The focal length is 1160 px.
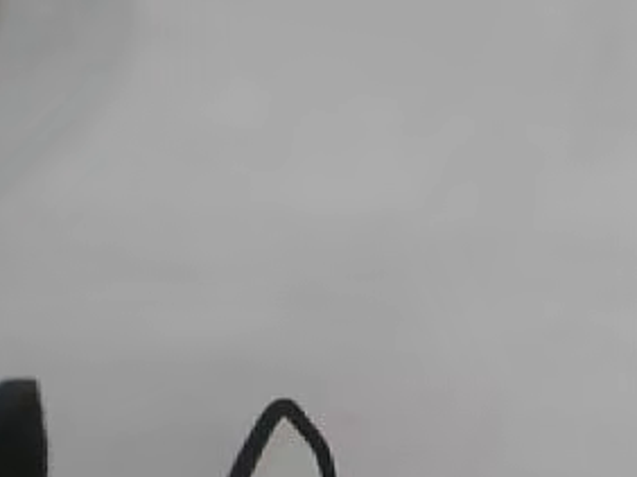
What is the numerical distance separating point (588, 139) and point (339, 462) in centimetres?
15.3

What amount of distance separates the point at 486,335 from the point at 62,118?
0.175 metres

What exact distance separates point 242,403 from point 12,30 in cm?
18.6

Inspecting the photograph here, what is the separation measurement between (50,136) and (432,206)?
0.140 meters

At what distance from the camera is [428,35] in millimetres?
448

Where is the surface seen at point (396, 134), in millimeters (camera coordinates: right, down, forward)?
(28, -38, 421)

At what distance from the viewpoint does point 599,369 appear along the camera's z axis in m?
0.365

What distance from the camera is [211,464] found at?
352mm

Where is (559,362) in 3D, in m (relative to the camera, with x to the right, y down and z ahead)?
(0.076, 0.040, 0.367)

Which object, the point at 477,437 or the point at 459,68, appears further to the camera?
the point at 459,68

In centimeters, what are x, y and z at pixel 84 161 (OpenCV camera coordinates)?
(-8.2, -2.8, 41.7)

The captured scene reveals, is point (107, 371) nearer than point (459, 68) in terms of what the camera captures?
Yes

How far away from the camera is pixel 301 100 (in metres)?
0.431

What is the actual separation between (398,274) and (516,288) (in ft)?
0.129

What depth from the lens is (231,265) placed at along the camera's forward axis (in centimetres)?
39.1

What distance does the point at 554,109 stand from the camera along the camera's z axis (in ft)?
1.396

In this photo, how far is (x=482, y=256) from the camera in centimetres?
39.0

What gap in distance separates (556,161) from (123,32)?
0.174 m

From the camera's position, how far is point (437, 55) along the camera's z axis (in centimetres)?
44.2

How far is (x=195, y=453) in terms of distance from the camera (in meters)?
0.354
